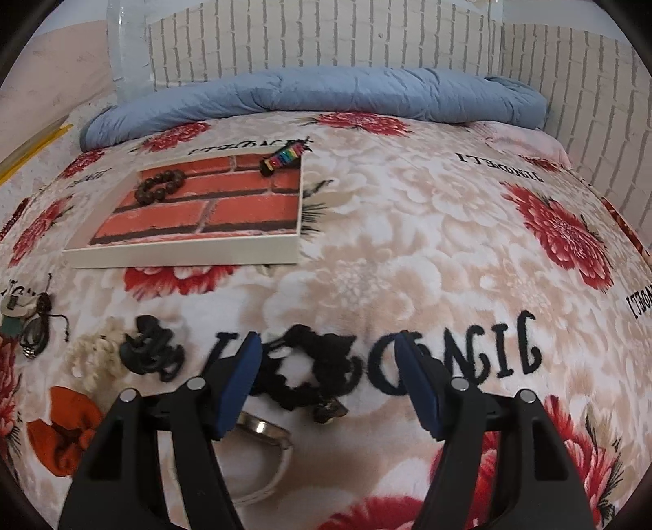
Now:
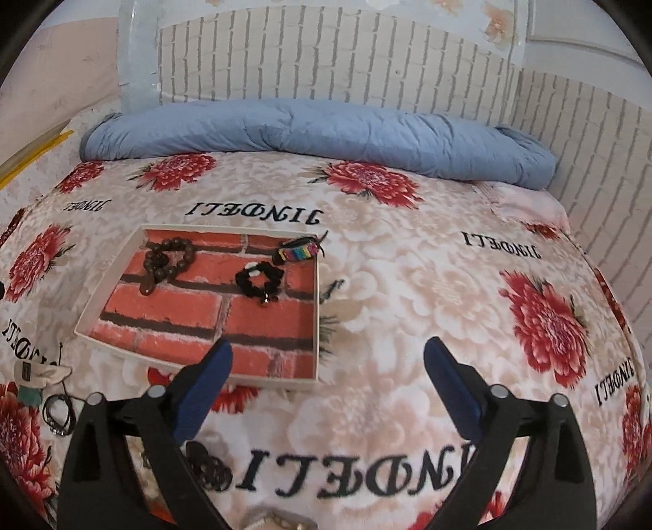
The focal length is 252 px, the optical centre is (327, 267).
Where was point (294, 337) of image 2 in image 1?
[279, 219]
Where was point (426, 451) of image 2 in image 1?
[447, 330]
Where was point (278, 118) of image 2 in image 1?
[267, 81]
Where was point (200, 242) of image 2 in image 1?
[191, 171]
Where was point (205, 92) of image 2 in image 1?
[198, 76]
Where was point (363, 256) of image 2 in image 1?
[352, 163]
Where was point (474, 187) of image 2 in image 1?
[467, 128]
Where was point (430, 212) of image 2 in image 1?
[421, 139]
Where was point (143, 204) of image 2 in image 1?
[141, 162]
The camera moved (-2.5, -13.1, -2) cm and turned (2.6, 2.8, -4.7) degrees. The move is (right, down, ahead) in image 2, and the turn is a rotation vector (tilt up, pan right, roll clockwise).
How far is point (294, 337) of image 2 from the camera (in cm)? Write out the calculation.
Match in image 1: (279, 219)
Lens distortion: small
Corrected for the turn = (279, 219) rotated by (-2.6, -2.8, 4.7) degrees = (270, 226)
Parallax in y = 226 - 337 = -111 px
Pixels from centre = 226 - 267 = -41 px
Depth = (focal length * move down - pixels from centre * move ahead) / parallax = (252 * (-13.1) - (-41) * (-2)) / (-111) = (-3301.2 - 82) / (-111) = -3383.2 / (-111) = 30.5 cm
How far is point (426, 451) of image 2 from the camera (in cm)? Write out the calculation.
Match in image 1: (447, 330)
Lens distortion: too large to triangulate
Estimated depth: about 19.8 cm
